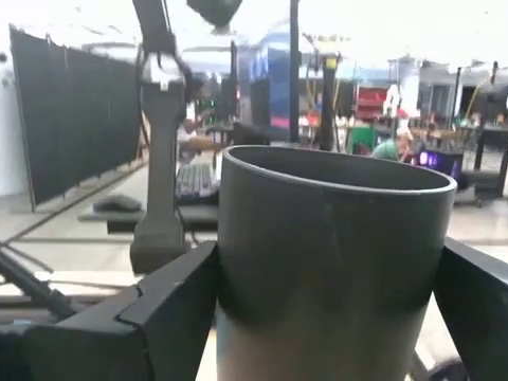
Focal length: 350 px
How far into the scene is the tall dark matte cylindrical cup @ (334,266), counting from the camera? Measure in centimetres.
~7.9cm
